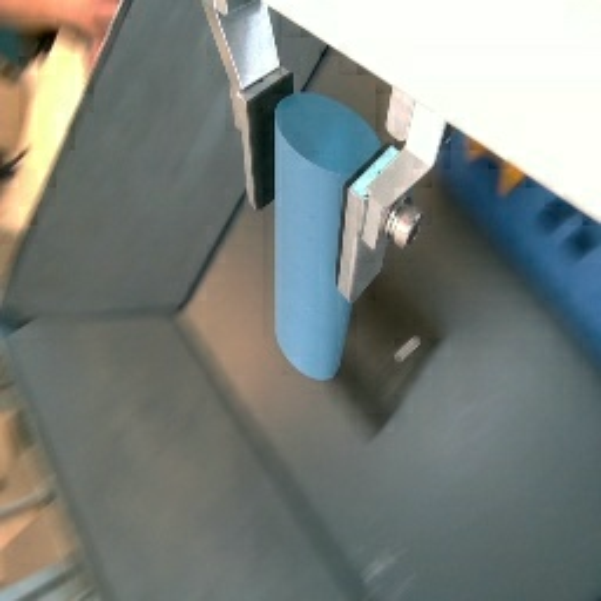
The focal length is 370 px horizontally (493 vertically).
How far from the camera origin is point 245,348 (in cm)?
49.2

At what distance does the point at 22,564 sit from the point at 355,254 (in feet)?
2.66

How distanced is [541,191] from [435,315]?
13.0cm

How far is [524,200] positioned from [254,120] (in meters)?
0.29

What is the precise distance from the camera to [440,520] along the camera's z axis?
1.240 feet

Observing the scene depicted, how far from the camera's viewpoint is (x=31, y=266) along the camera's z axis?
19.24 inches

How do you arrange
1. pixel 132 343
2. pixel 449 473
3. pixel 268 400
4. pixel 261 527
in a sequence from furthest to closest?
pixel 132 343, pixel 268 400, pixel 261 527, pixel 449 473

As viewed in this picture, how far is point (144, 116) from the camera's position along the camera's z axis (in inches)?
17.88

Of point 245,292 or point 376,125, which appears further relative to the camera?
point 245,292

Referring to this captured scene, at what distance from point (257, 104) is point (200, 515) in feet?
1.26

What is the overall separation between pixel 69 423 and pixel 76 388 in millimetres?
37

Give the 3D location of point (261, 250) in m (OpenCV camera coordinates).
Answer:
(-0.043, -0.051, 0.491)

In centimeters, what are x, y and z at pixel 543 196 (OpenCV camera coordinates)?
(21.7, -6.8, 31.5)

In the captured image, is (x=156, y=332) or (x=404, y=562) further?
(x=156, y=332)

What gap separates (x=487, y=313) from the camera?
0.37 meters

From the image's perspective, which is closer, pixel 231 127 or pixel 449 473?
pixel 449 473

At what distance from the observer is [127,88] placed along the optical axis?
44.2 cm

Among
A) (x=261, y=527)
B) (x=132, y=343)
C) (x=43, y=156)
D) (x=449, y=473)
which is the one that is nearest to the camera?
(x=449, y=473)

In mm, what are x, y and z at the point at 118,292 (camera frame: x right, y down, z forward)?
(-250, -9, 520)

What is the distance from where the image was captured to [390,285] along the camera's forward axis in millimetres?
413

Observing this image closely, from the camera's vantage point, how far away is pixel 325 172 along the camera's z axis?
0.387 ft

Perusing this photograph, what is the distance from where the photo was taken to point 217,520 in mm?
418

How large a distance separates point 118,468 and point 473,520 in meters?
0.39
